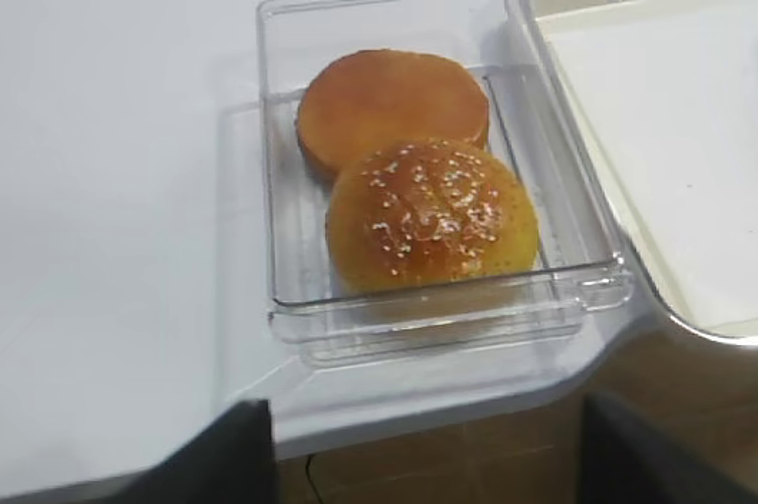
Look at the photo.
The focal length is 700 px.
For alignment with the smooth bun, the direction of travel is left.
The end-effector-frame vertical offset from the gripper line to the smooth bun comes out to 1.4 inches up.
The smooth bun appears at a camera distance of 13.6 inches.
